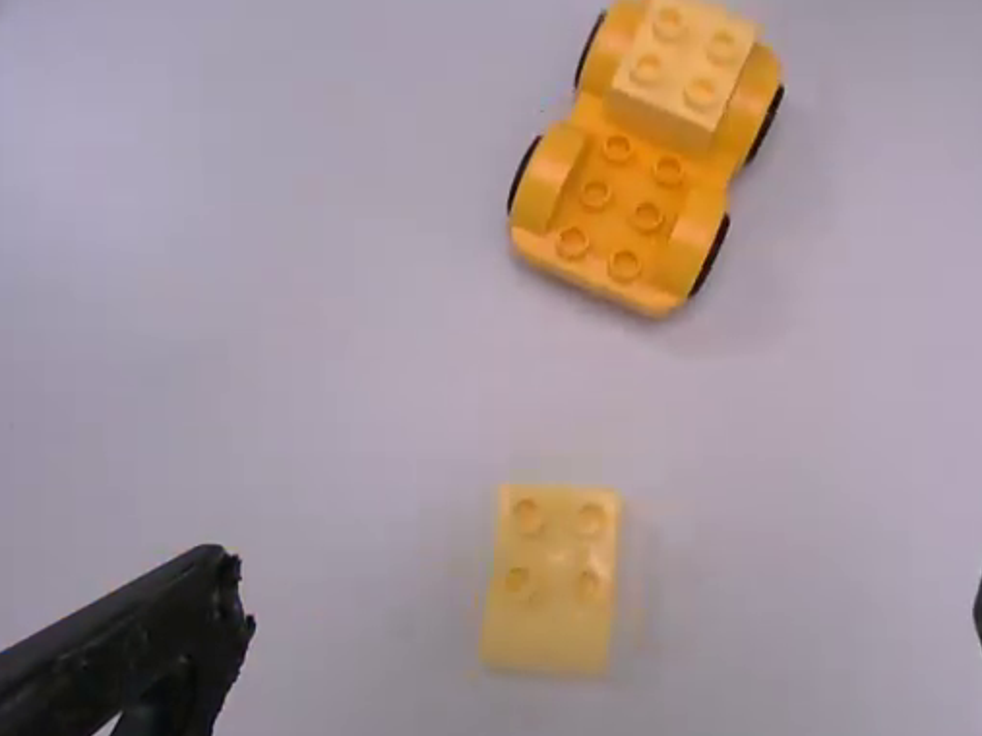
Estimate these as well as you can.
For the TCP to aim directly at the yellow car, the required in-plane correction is 0.002 m right and 0.005 m up.
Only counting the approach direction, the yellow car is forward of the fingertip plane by 0.139 m.
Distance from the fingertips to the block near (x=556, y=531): 0.101 m.
